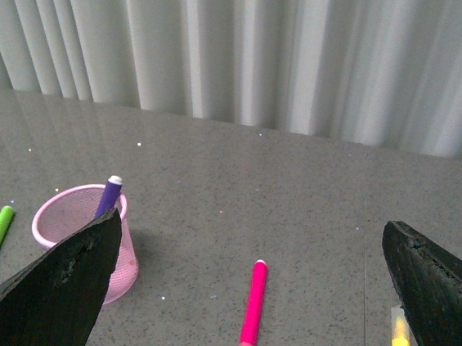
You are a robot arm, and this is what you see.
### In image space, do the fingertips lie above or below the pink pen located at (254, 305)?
above

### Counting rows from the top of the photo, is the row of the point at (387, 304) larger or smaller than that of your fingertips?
larger

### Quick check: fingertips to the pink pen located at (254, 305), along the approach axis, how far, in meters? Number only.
0.135

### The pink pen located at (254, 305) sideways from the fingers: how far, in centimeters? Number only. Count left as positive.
-2.1

